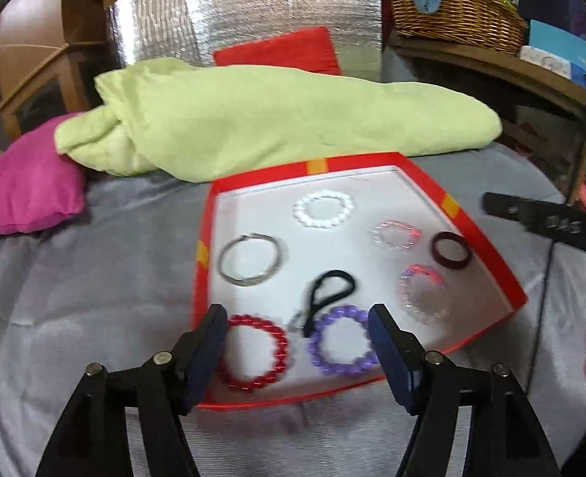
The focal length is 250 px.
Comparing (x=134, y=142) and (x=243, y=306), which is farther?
(x=134, y=142)

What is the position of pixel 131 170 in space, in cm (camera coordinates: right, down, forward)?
(-26.8, -11.4, 34.5)

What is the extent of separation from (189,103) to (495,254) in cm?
41.6

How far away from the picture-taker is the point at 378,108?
1.155ft

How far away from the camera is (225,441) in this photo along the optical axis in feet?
0.416

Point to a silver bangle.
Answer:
(250, 260)

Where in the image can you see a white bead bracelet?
(324,210)

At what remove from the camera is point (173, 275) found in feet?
0.797

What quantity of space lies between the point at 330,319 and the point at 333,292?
0.089ft

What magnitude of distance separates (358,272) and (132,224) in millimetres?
326

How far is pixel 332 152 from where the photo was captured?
1.206 feet

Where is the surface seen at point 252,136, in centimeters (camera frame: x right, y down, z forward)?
(-5.9, -14.8, 34.2)

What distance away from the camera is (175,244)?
10.92 inches

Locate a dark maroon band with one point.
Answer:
(452, 249)

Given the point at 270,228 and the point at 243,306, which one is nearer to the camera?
the point at 243,306

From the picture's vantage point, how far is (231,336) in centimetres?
18.6

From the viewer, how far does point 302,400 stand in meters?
0.147

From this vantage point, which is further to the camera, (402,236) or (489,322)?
(402,236)

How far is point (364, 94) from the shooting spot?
35.4 cm

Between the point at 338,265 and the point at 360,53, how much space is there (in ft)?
3.006
